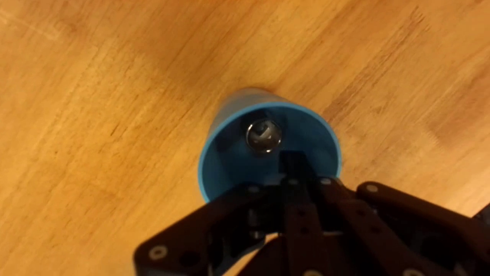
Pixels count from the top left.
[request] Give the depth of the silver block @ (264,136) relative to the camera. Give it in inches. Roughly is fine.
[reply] Approximately 8 inches.
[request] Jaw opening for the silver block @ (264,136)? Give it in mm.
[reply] 27 millimeters or so.
